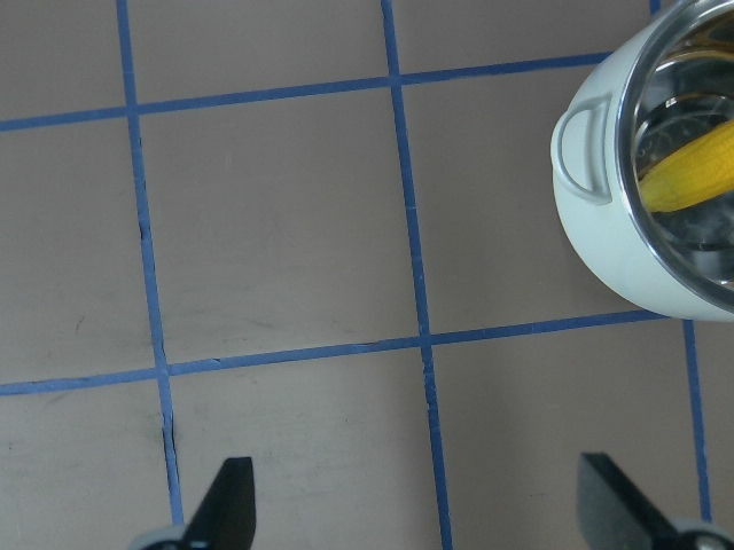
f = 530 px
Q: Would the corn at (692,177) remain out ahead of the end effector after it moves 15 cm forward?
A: yes
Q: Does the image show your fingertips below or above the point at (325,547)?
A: above
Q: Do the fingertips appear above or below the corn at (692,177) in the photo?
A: below
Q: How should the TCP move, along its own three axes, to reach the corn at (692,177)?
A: 22.6 cm right, then 10.6 cm up, then 24.3 cm forward
